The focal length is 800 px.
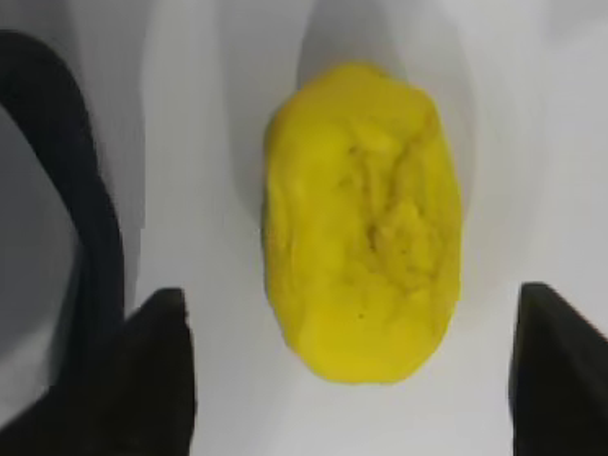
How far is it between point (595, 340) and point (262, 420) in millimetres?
139

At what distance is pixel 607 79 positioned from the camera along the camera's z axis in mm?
187

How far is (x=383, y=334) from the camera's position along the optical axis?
0.172 metres

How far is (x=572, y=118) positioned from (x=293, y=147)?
0.235 ft

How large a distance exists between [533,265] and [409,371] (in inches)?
1.80

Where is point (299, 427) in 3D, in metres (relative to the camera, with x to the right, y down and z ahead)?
(-0.001, 0.054, 0.221)

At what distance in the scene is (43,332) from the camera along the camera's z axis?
232 mm

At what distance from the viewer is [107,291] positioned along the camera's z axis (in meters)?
0.223

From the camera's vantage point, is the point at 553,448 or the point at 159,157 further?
the point at 159,157

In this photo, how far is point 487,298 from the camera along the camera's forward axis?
20.3 cm

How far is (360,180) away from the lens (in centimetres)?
16.7

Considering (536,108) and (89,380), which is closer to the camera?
(89,380)

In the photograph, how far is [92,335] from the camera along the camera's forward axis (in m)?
0.227

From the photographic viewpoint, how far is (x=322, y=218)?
0.169 metres

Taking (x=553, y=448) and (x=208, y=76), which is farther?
(x=208, y=76)

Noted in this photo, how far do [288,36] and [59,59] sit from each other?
5.8 centimetres

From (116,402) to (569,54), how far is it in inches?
5.63

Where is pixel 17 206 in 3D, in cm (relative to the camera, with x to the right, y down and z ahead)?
(-7.8, -0.6, 22.6)

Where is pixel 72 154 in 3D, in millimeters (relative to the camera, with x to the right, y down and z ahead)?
(-60, -19, 211)

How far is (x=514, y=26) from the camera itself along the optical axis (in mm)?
189

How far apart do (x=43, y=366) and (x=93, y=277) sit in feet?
0.105
